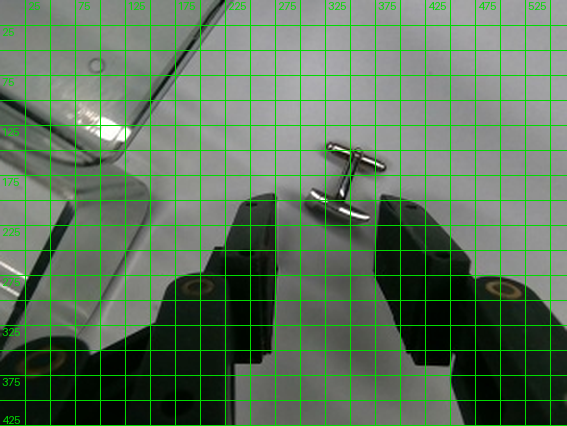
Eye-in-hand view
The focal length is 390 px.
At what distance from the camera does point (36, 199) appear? 11.6 cm
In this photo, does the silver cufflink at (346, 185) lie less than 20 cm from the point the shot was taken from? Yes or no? Yes
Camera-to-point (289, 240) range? 11.4 cm
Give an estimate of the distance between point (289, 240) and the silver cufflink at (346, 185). 2.3 cm
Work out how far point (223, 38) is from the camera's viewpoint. 10.6 cm
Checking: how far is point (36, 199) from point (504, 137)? 13.7 cm
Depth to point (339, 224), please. 11.2 cm
